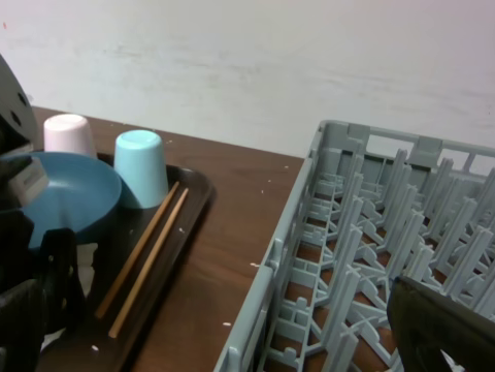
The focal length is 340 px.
To get the white cup at pixel (x=67, y=128) to the position of the black tray at pixel (x=85, y=350), move it in camera terms 9.6 centimetres to the right, 20.2 centimetres down and 18.2 centimetres back.
the light blue cup at pixel (x=140, y=165) is the destination; in depth from the camera, the black tray at pixel (x=85, y=350) goes farther
Looking at the image, the black tray at pixel (x=85, y=350) is positioned relative to the light blue cup at pixel (x=140, y=165) in this vertical direction: down.
